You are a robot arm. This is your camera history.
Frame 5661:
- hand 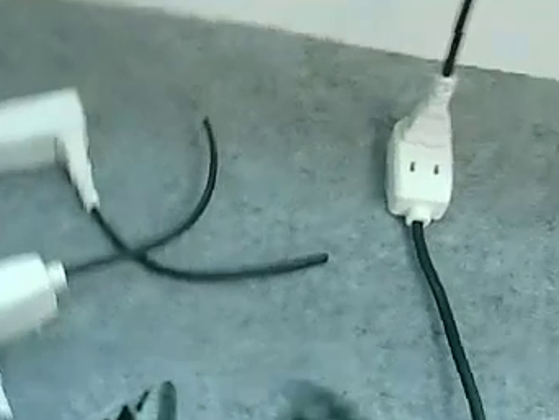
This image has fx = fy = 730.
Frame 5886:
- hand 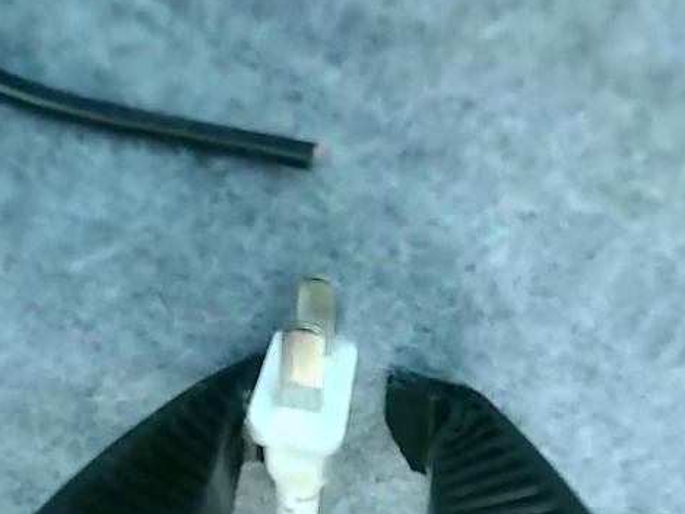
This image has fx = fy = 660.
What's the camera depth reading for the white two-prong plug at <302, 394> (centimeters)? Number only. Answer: 11.5
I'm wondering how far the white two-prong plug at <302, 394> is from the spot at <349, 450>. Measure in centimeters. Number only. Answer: 4.2
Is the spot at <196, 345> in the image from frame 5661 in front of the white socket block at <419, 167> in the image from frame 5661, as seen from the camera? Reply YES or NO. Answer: YES
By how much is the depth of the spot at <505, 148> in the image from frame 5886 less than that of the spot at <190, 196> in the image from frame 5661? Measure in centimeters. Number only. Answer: 25.1
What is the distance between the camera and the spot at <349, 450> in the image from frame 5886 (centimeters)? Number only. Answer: 15.0
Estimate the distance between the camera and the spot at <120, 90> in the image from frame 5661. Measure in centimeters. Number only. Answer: 42.0
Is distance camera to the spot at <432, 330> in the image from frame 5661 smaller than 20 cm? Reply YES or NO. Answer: NO
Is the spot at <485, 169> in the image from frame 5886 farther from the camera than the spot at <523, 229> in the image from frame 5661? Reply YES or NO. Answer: NO
